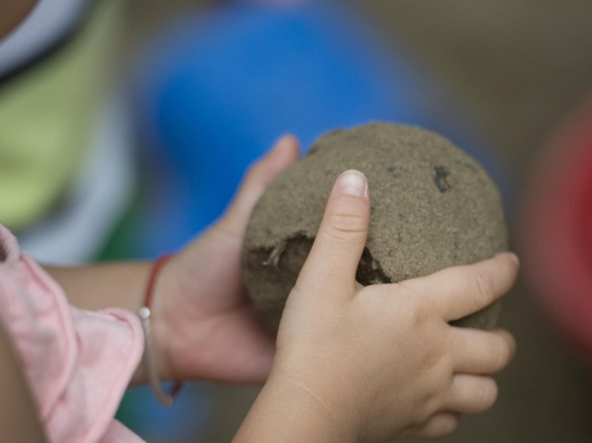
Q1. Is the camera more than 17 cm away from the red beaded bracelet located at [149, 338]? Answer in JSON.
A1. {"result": true}

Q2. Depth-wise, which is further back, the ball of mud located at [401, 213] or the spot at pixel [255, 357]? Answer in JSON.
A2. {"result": "spot at pixel [255, 357]"}

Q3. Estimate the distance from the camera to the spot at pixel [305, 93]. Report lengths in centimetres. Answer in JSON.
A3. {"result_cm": 48.5}

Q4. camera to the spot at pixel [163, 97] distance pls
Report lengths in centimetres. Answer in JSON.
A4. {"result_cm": 48.5}

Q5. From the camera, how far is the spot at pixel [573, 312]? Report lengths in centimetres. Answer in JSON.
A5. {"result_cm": 44.9}

